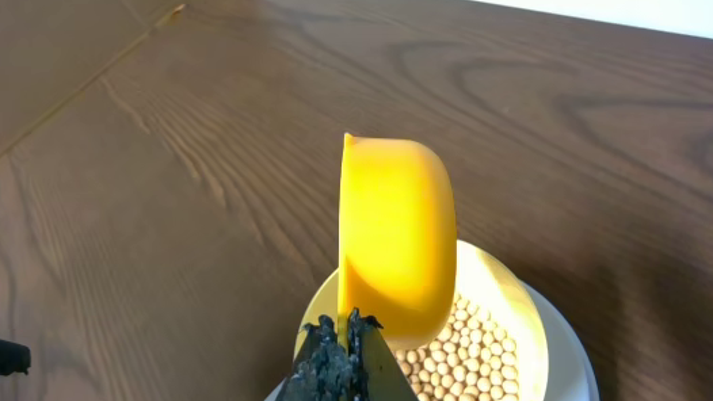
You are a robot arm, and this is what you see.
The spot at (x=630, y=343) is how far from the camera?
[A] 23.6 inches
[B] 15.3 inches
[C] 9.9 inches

C

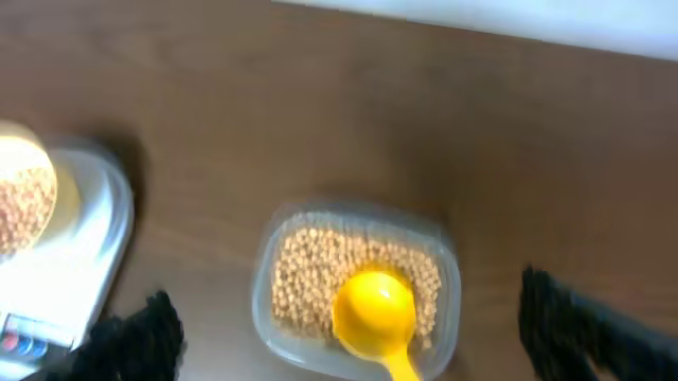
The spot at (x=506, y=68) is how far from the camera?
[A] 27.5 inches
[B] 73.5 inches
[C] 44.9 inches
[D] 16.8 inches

D

